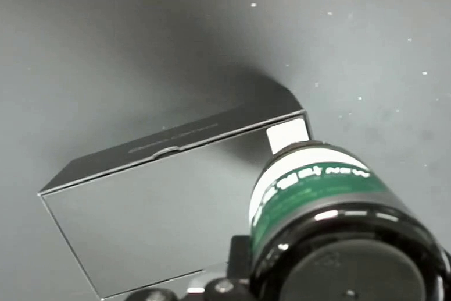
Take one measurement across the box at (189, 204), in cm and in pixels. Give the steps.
Actual size ≈ 11.6 cm
Edge pixels: (164, 131), (210, 266)
Apparent size = √((210 − 164)² + (266 − 131)²) = 143 px
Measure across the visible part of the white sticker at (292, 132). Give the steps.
Actual size ≈ 2.7 cm
Edge pixels: (269, 141), (306, 128)
Apparent size = √((306 − 269)² + (141 − 128)²) = 39 px
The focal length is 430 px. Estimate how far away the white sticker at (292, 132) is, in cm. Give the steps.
Distance from the camera = focal length × actual size / apparent size = 430 × 2.7 / 39 = 29.8 cm
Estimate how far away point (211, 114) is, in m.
0.365
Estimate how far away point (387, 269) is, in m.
0.136
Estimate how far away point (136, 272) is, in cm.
33.9
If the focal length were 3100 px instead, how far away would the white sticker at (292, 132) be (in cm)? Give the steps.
Distance from the camera = focal length × actual size / apparent size = 3100 × 2.7 / 39 = 214.6 cm
